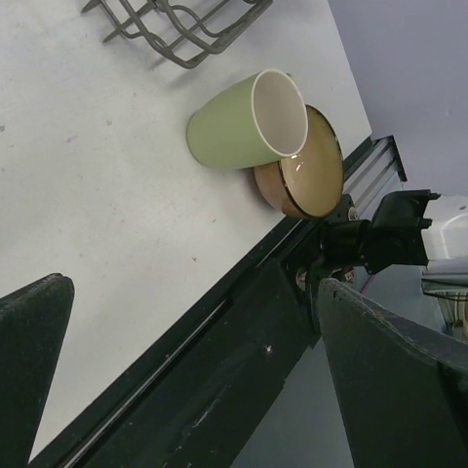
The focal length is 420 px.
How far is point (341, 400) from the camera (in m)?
0.12
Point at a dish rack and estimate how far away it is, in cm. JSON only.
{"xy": [187, 34], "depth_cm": 33.7}
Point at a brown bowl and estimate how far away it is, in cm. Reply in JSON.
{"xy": [299, 180], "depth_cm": 51.2}
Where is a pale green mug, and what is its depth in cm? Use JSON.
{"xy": [248, 126], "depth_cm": 36.5}
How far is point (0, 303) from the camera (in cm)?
11.0
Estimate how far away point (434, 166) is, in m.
0.75
